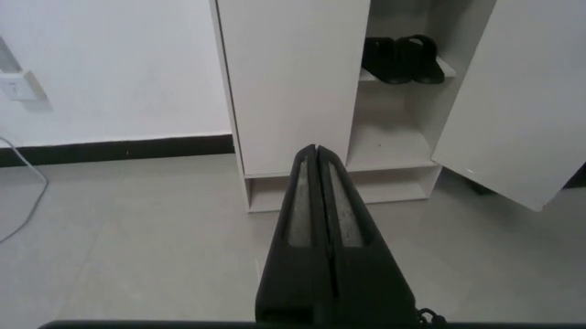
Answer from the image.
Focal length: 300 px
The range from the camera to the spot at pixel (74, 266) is 25.0 in.
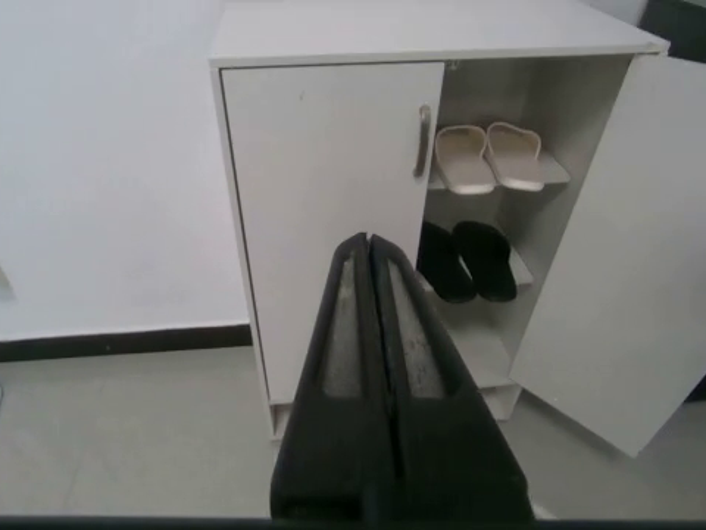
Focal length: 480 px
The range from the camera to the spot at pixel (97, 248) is 33.0 in.
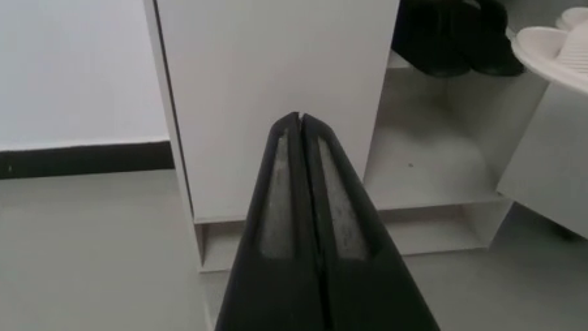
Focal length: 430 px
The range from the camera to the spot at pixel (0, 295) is 23.7 in.
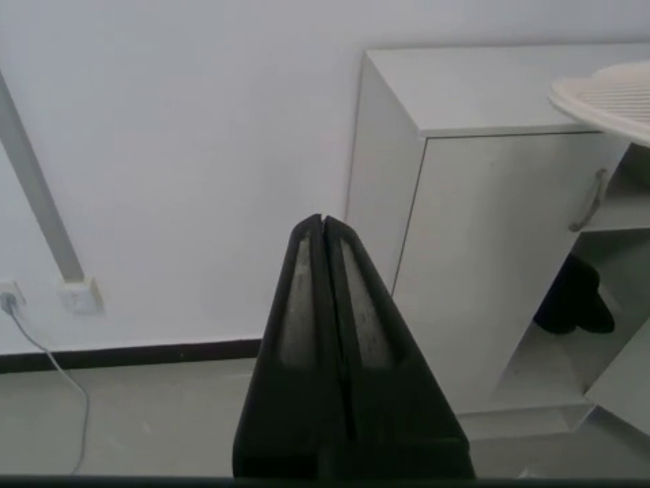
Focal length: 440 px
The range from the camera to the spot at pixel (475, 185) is 18.8 in.
